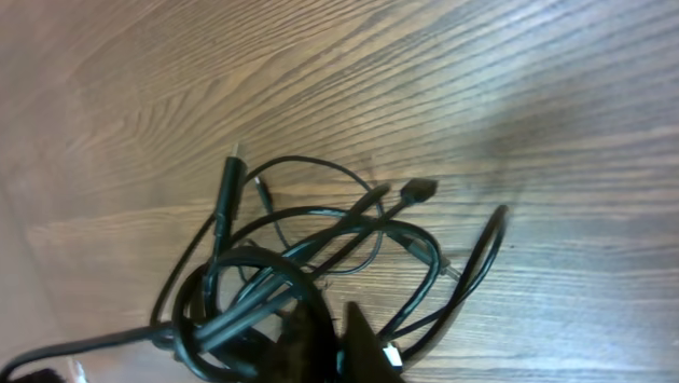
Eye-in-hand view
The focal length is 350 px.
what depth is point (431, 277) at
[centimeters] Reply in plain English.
The z-distance from the camera to point (431, 277) is 27.9 cm.
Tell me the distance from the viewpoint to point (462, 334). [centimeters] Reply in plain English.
Point (462, 334) has a depth from the camera of 29.9 cm.
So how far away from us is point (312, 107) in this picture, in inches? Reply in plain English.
Point (312, 107) lies at roughly 12.1 in from the camera.
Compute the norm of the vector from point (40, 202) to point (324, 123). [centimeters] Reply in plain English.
Straight-line distance, point (40, 202) to point (324, 123): 63.2 cm.
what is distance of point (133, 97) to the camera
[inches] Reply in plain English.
Point (133, 97) is at a depth of 16.7 in.
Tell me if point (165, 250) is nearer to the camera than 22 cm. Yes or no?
no
